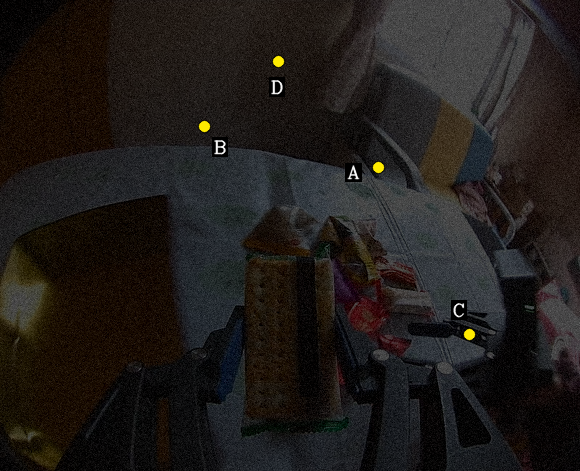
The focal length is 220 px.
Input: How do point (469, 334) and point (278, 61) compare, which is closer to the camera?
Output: point (469, 334)
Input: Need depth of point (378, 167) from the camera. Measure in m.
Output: 0.962 meters
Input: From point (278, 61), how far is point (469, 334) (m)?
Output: 1.273 meters
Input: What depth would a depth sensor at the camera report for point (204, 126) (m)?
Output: 1.079 meters
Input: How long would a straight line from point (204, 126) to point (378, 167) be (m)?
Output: 0.983 meters
